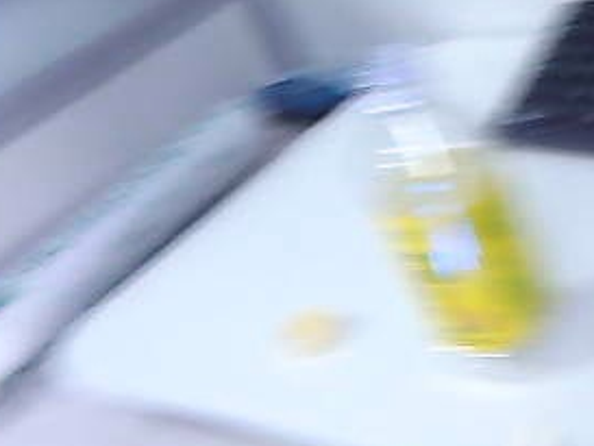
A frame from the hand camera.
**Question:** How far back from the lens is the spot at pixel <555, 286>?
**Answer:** Roughly 21.2 inches

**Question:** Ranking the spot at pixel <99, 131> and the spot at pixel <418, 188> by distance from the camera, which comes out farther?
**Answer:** The spot at pixel <99, 131>

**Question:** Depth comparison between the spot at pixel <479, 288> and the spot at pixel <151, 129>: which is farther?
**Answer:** The spot at pixel <151, 129>

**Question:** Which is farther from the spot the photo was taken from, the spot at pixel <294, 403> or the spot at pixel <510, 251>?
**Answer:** The spot at pixel <294, 403>

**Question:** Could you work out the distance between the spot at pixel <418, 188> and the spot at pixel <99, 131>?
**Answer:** Roughly 23.4 inches

